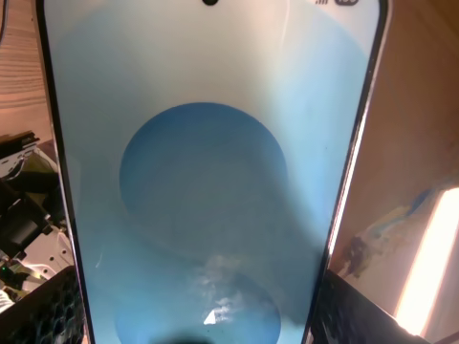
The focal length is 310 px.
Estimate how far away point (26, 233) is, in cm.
44.2
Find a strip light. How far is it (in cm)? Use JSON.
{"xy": [426, 275], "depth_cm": 161.3}
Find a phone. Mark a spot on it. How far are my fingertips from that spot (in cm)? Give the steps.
Where the fingertips would meet: at (195, 282), depth ≈ 9.5 cm
Phone: at (209, 90), depth ≈ 6.9 cm
Forward = object depth − fingertip depth = 6.9 − 9.5 = -2.6 cm
Right of the fingertips ≈ 0.3 cm
Down from the fingertips ≈ -5.2 cm
Distance = √(forward² + right² + down²) = √((-2.6)² + 0.3² + (-5.2)²) = 5.8 cm
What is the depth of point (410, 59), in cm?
72.0
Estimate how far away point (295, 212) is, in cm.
7.9
